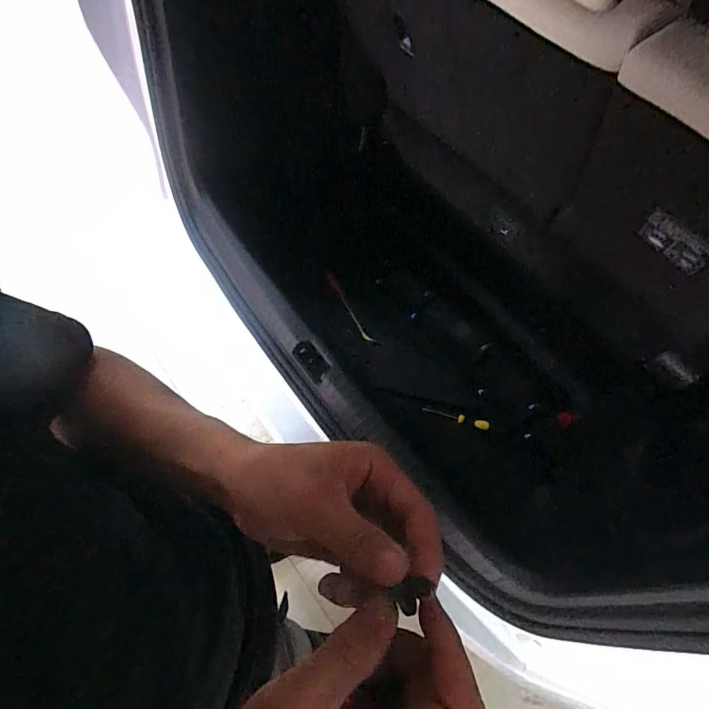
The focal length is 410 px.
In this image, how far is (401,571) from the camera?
193 mm

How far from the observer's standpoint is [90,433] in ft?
0.984

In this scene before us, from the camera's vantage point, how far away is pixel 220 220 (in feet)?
3.401

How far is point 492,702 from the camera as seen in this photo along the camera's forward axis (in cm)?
115.0

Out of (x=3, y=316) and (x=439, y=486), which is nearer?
(x=3, y=316)

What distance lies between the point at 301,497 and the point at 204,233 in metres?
0.954

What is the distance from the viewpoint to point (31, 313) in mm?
321

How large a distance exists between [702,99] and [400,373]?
924 millimetres

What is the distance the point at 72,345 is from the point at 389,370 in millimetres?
1052

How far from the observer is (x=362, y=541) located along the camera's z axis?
203 mm

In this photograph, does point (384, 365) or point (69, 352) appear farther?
point (384, 365)

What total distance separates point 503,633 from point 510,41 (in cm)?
104.5

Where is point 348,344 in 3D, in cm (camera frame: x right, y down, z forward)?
(-1.9, -3.2, 133.5)

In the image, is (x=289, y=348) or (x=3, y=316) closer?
(x=3, y=316)

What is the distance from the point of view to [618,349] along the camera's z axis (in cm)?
104.7

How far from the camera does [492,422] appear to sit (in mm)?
1131

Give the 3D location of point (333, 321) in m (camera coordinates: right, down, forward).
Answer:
(-0.068, -0.108, 1.337)

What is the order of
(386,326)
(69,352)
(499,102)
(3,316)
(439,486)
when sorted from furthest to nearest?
(386,326), (439,486), (499,102), (69,352), (3,316)

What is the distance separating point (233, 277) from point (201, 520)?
75.7 cm

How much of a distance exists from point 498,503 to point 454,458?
0.520 feet

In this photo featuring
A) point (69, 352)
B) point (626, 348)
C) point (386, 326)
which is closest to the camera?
point (69, 352)

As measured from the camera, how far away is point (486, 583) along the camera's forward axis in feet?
2.354

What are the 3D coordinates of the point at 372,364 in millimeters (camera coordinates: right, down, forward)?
(59, 32, 1342)
